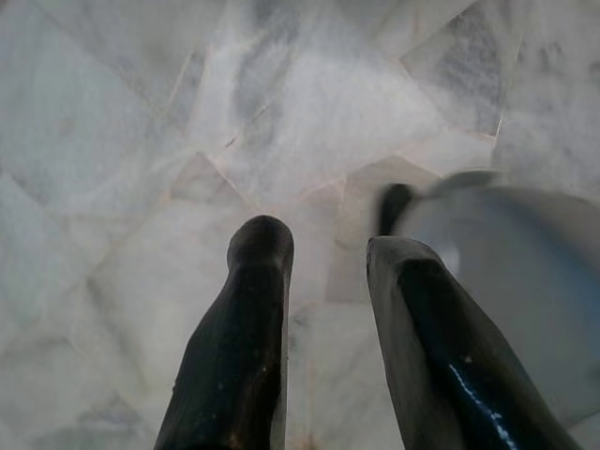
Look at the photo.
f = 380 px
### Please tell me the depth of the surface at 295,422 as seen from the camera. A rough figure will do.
0.68 metres.

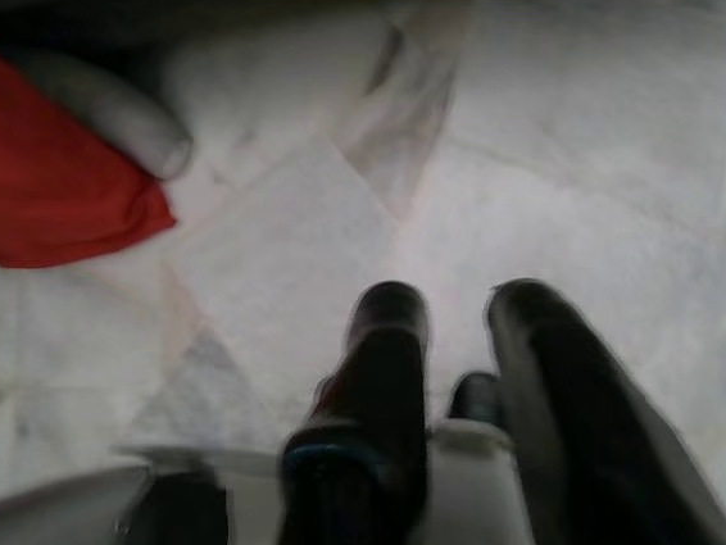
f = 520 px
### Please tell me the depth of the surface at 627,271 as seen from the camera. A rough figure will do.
0.56 metres.

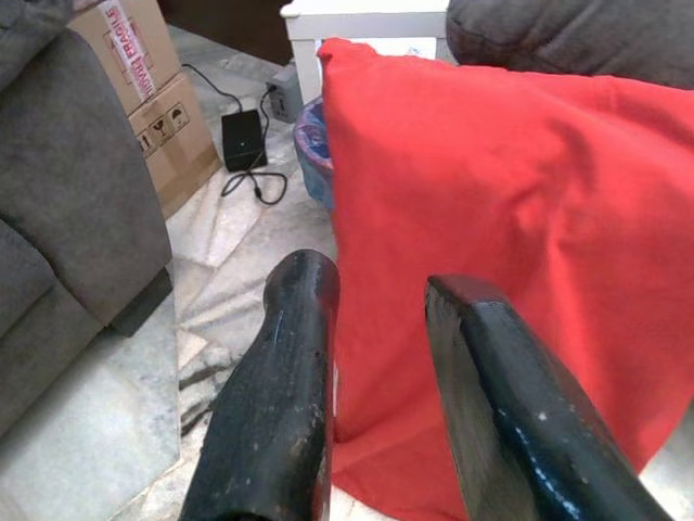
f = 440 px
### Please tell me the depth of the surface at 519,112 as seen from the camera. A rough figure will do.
0.27 metres.

